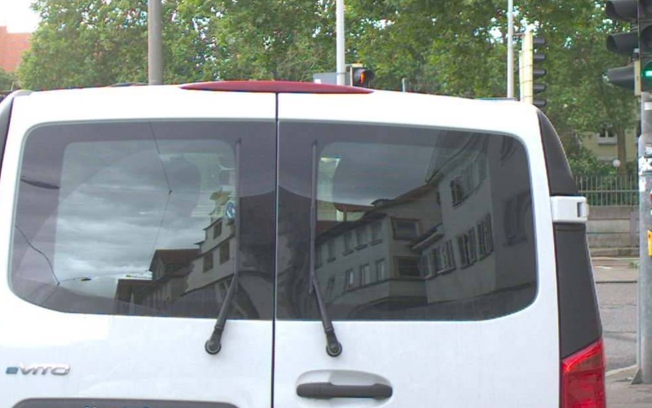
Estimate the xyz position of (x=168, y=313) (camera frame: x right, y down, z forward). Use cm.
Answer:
(-40, 28, 583)

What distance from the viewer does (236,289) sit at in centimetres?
584

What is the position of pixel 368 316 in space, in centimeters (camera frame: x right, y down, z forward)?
(11, 28, 584)

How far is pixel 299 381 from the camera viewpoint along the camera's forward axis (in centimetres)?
576

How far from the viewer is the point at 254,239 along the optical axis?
18.9 feet

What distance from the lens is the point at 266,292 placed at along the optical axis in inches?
227

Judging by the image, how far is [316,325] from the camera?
5.78 m

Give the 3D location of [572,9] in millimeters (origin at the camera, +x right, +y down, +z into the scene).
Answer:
(5264, -4113, 49149)

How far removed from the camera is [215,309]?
583 cm

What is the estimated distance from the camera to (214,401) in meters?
5.80

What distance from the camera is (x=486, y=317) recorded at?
5827 millimetres

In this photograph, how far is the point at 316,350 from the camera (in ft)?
19.0
